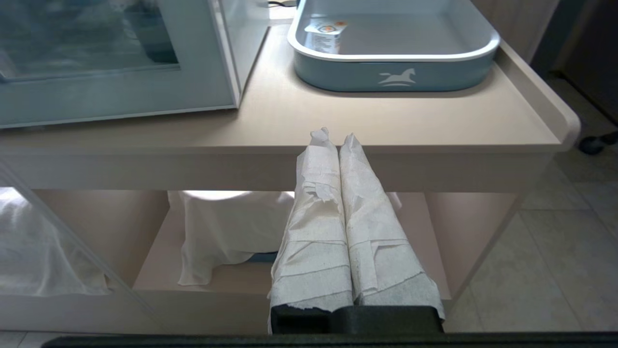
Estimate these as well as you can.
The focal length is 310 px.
further back: the spot at (x=565, y=160) or the spot at (x=374, y=135): the spot at (x=565, y=160)
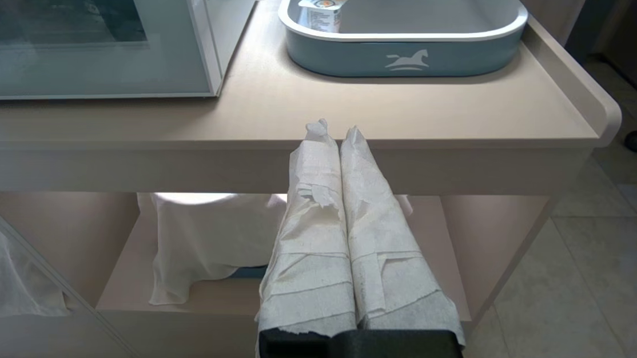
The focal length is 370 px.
further back: the spot at (x=155, y=131) or the spot at (x=112, y=211): the spot at (x=112, y=211)
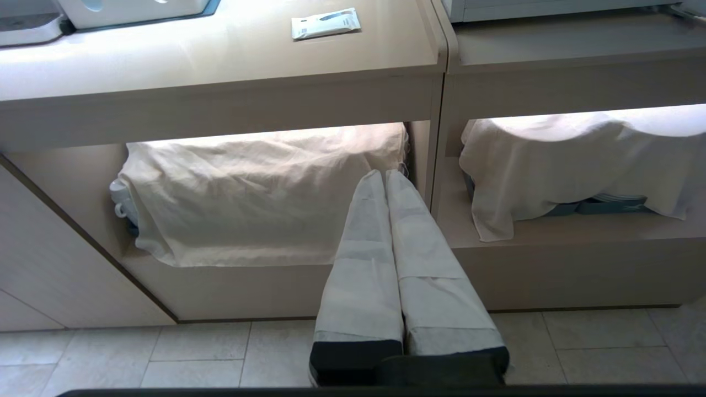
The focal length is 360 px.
further back: the spot at (x=357, y=31) or the spot at (x=556, y=154): the spot at (x=556, y=154)
